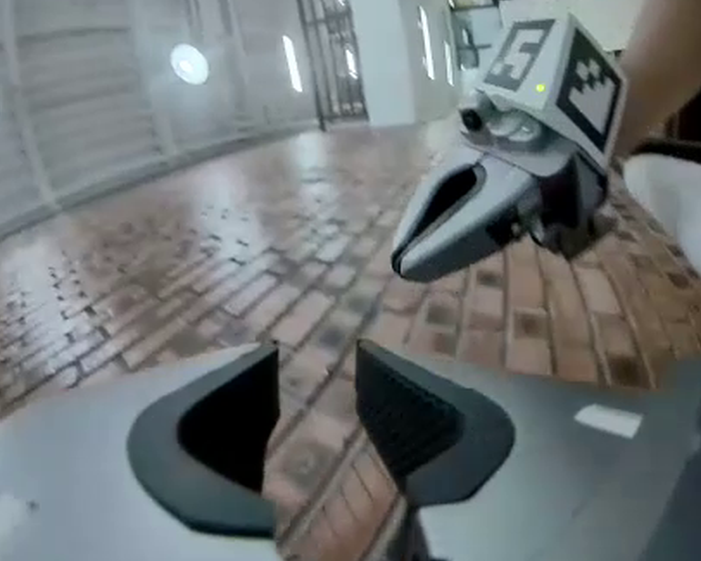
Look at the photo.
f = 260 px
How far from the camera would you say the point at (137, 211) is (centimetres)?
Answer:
Depth: 106.9cm.
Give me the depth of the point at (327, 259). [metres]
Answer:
It's 0.516m away.
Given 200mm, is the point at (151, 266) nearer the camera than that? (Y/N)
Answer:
N
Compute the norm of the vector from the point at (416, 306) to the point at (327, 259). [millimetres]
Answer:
Somewhere around 208mm.
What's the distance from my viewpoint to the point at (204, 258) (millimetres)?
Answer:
It's 573mm away.
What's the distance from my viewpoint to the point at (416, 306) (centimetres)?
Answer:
38.6cm from the camera.
